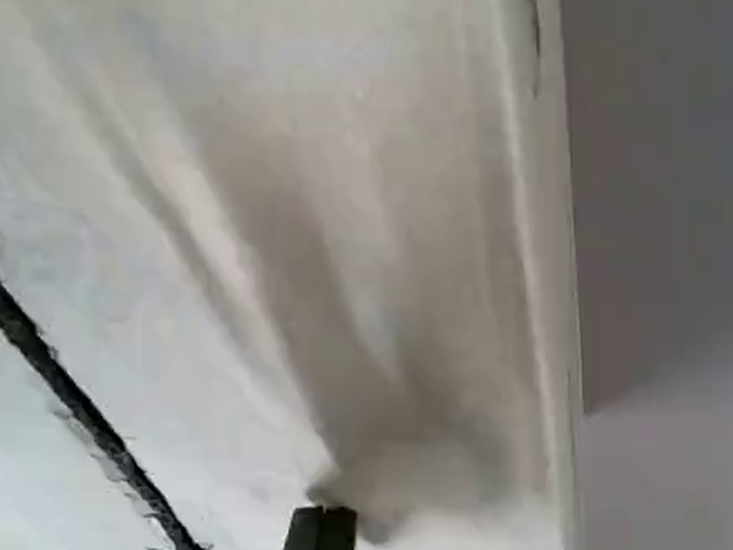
In camera coordinates, point (49, 346) has a depth of 5.9 inches.
In camera coordinates, point (135, 124) has a depth of 4.4 inches.
In camera coordinates, point (291, 183) has a depth of 4.5 inches.
In camera coordinates, point (400, 269) has a depth of 4.8 inches.
In camera coordinates, point (178, 299) has a depth of 5.2 inches.
In camera coordinates, point (661, 488) has a depth of 16.4 inches.
The real-world distance between point (49, 346) and point (178, 299) is approximately 1.6 inches.
